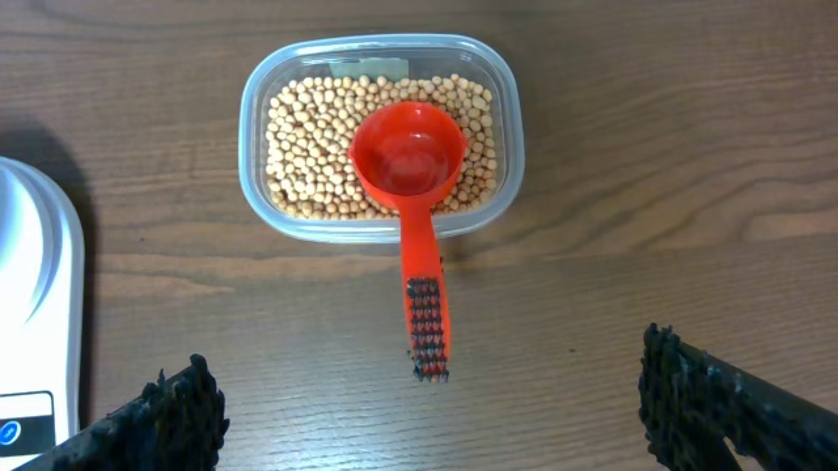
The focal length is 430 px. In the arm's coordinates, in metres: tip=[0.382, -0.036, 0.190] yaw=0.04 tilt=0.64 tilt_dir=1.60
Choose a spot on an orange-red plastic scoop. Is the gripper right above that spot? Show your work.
Orange-red plastic scoop: at (409, 144)
Spot straight below the gripper: (412, 355)
Error right in the image ≈ -0.003 m
Error up in the image ≈ 0.126 m
Image right, in the arm's axes = (cos(yaw), sin(yaw)) = (cos(0.04), sin(0.04)) = (0.999, 0.040)
Image up, in the arm's axes = (-sin(yaw), cos(yaw)) = (-0.040, 0.999)
Move = error right · image right + error up · image up = -0.003 · (0.999, 0.040) + 0.126 · (-0.040, 0.999) = (-0.008, 0.126) m
Goal = tip + move = (0.382, -0.036) + (-0.008, 0.126) = (0.374, 0.090) m
Length of the move = √((-0.008)² + 0.126²) = 0.126 m
Lined up (within 0.02 m)? 0.126 ≥ 0.02, so no
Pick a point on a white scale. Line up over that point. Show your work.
White scale: at (42, 242)
Spot straight below the gripper: (412, 355)
Error right in the image ≈ -0.236 m
Error up in the image ≈ 0.063 m
Image right, in the arm's axes = (cos(yaw), sin(yaw)) = (cos(0.04), sin(0.04)) = (0.999, 0.040)
Image up, in the arm's axes = (-sin(yaw), cos(yaw)) = (-0.040, 0.999)
Move = error right · image right + error up · image up = -0.236 · (0.999, 0.040) + 0.063 · (-0.040, 0.999) = (-0.238, 0.053) m
Goal = tip + move = (0.382, -0.036) + (-0.238, 0.053) = (0.144, 0.017) m
Length of the move = √((-0.238)² + 0.053²) = 0.244 m
Lined up before moving (within 0.02 m)? 0.244 ≥ 0.02, so no
